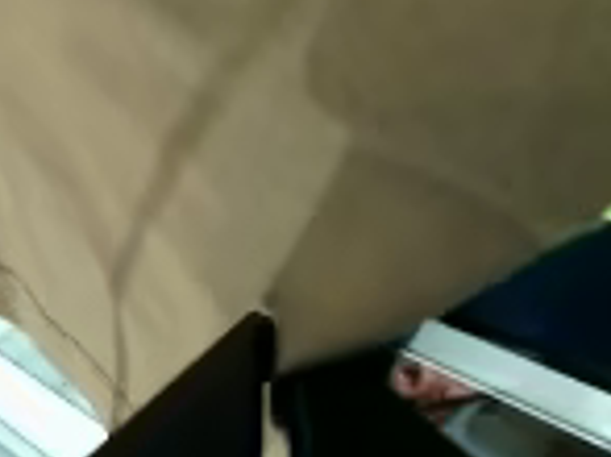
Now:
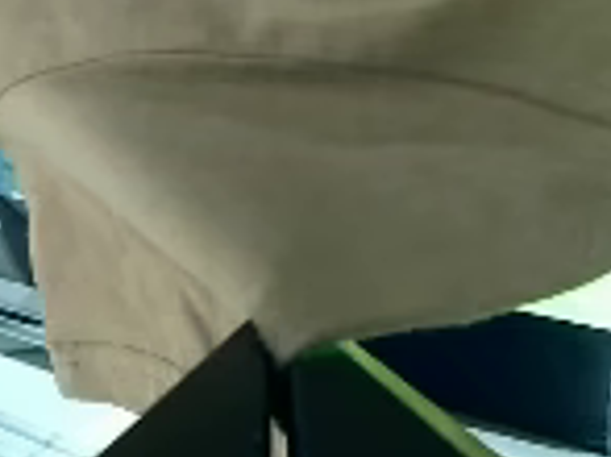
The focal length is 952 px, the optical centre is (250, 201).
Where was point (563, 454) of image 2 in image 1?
[508, 358]
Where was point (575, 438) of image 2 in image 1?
[523, 338]
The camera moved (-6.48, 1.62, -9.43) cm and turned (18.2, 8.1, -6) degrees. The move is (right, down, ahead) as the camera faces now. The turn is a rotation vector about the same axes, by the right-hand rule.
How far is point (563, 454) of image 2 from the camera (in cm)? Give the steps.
Same point in image 1: (508, 358)
Lens distortion: small
Without the rotation = (508, 358) rotated by (-18.2, -8.1, 6) degrees = (352, 711)
Parallax in y = 711 - 454 = 257 px
Pixels from centre = 711 - 201 = 510 px
Depth = (focal length * move down - pixels from centre * move ahead) / parallax = (952 * 1.62 - 510 * (-9.43)) / 257 = (1542.24 - (-4809.3)) / 257 = 6351.54 / 257 = 24.7 cm
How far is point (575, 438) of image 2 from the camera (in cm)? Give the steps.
Same point in image 1: (523, 338)
Lens distortion: small
Without the rotation = (523, 338) rotated by (-18.2, -8.1, 6) degrees = (369, 688)
Parallax in y = 688 - 438 = 250 px
Pixels from centre = 688 - 201 = 487 px
Depth = (focal length * move down - pixels from centre * move ahead) / parallax = (952 * 1.62 - 487 * (-9.43)) / 250 = (1542.24 - (-4592.41)) / 250 = 6134.65 / 250 = 24.5 cm
